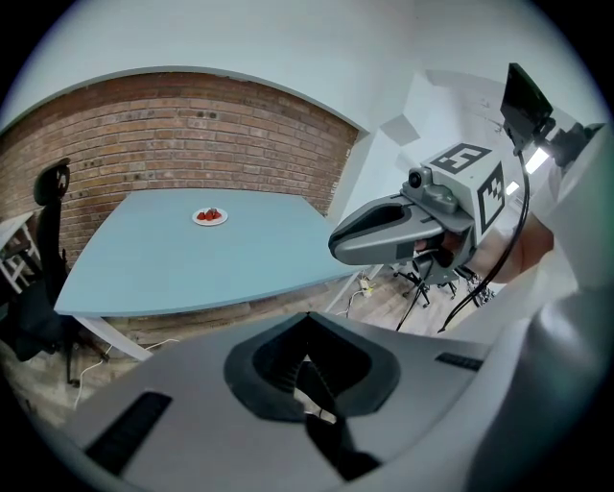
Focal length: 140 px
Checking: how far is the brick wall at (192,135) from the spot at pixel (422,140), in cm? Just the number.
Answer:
222.0
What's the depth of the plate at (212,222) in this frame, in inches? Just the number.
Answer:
20.8
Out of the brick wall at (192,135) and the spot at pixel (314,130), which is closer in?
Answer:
brick wall at (192,135)
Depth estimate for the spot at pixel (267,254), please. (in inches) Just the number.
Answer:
19.5
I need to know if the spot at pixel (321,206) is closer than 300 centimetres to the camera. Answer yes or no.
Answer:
Yes
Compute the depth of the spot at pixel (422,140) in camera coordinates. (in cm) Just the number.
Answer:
123.3
